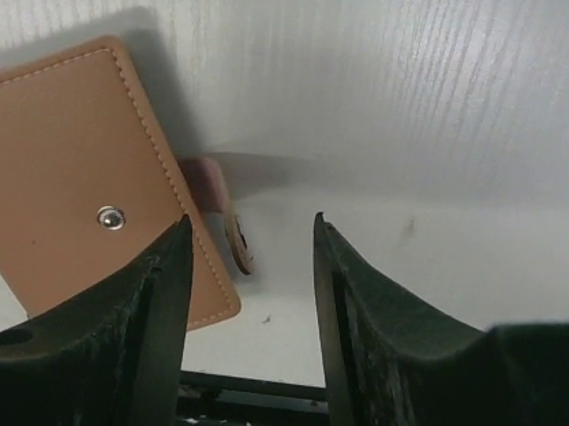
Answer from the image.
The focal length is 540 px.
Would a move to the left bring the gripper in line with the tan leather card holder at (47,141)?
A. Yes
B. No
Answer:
A
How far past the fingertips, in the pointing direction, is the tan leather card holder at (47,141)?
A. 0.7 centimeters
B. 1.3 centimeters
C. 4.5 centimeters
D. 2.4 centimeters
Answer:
D
